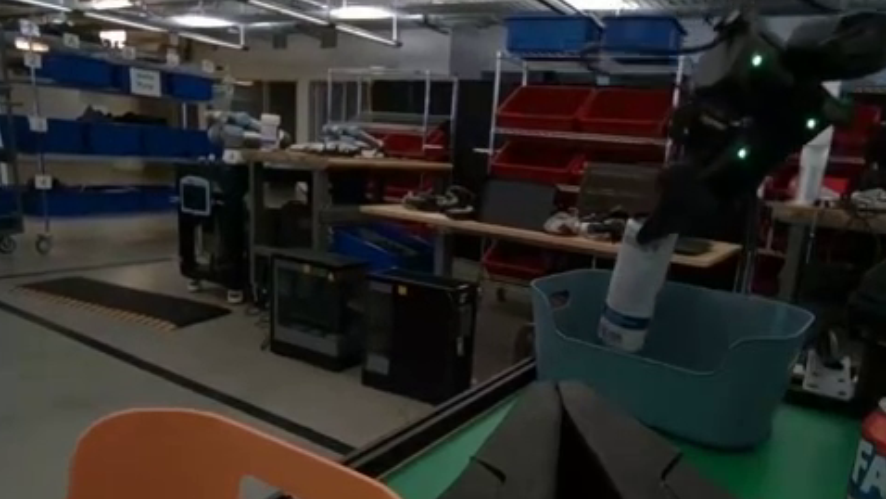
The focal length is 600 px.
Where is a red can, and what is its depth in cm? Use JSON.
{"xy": [885, 427], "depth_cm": 35.4}
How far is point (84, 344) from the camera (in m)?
2.95
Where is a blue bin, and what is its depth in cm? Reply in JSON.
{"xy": [699, 384], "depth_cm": 54.3}
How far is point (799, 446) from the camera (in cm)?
58.6
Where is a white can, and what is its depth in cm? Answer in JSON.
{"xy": [642, 264], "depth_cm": 59.8}
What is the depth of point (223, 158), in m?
3.47
